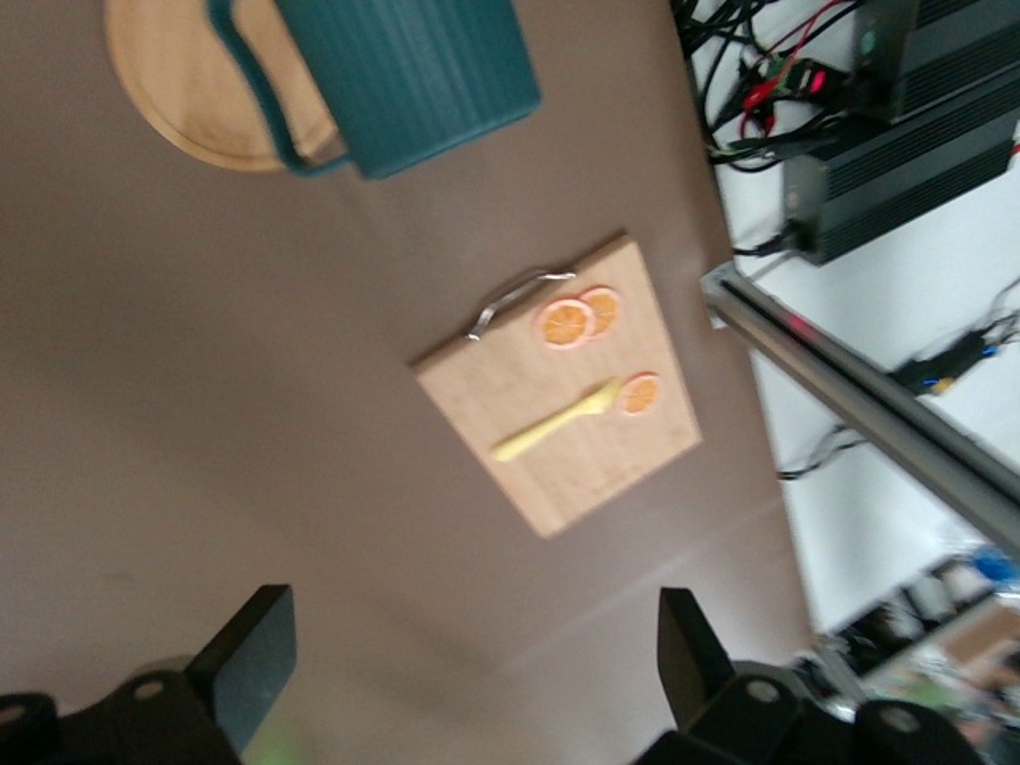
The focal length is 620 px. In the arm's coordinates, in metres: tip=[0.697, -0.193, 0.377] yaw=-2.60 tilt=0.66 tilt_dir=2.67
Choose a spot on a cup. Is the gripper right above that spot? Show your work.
Cup: at (405, 70)
Going straight down, the gripper lands at: (301, 190)
Offset right in the image ≈ 0.030 m
Offset up in the image ≈ 0.110 m
Image right, in the arm's axes = (cos(yaw), sin(yaw)) = (cos(-2.60), sin(-2.60)) = (-0.857, -0.516)
Image up, in the arm's axes = (-sin(yaw), cos(yaw)) = (0.516, -0.857)
Move = offset right × image right + offset up × image up = 0.030 × (-0.857, -0.516) + 0.110 × (0.516, -0.857) = (0.031, -0.110) m
Target = tip + move = (0.697, -0.193) + (0.031, -0.110) = (0.728, -0.303) m
Distance to move = √(0.031² + (-0.110)²) = 0.114 m
Lined up (within 0.02 m)? 0.114 ≥ 0.02, so no
